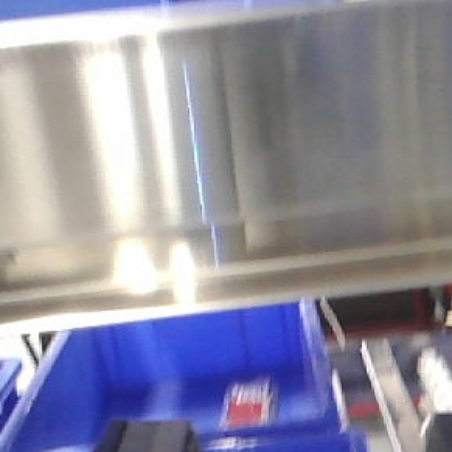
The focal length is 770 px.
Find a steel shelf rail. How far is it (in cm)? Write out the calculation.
Location: (300, 145)
Edges: (282, 7), (316, 292)
Span in pixels = √((316 − 282)² + (292 − 7)²) = 287 px
True span ≈ 10.1 cm
Depth = focal length × true span ÷ span in pixels = 770 × 10.1 ÷ 287 = 27.1 cm
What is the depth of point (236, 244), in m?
0.275
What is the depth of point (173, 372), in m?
1.171
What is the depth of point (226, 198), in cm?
26.6
